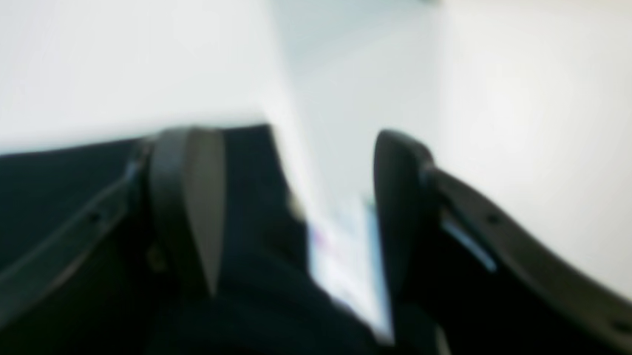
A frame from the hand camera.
Query: Can you tell how far pixel (93, 148) is from the camera in cm? Round it.
Result: 24
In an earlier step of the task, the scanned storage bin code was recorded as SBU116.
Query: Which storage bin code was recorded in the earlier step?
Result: SBU116
Query: How far back is the spot at pixel (344, 269) relative to pixel (414, 345), as seen by the camera in cm? Round it.
Result: 3
Query: How far is pixel (132, 34) from where the picture was taken in cm? Round it.
Result: 28
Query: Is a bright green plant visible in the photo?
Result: No, there is no bright green plant in view.
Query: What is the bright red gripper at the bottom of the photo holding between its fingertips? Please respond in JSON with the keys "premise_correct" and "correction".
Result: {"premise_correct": false, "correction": "The gripper is not bright red; it is black or dark grey."}
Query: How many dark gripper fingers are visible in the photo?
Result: Two gripper fingers
